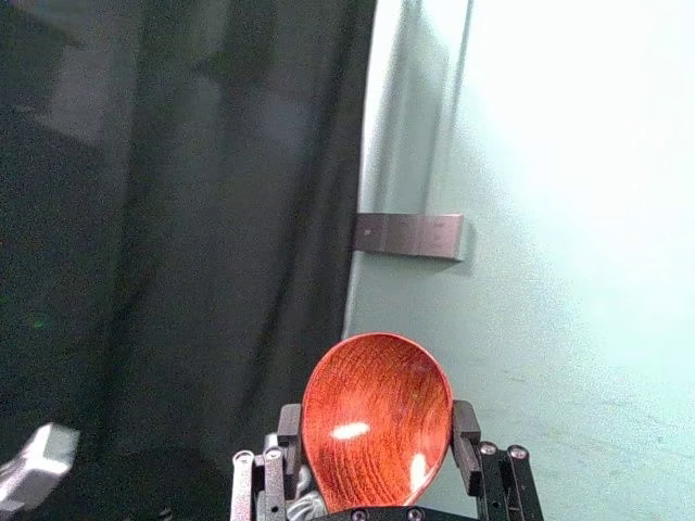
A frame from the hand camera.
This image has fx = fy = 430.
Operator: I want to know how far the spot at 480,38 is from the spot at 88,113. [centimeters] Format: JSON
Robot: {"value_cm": 73.2}
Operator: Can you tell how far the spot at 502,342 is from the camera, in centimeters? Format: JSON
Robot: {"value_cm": 77.7}
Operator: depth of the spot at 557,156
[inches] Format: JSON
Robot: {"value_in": 29.0}
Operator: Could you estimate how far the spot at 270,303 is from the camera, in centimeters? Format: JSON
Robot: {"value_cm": 91.7}
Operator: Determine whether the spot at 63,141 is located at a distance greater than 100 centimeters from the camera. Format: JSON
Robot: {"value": false}
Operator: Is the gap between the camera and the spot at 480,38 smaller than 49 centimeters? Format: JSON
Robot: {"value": false}
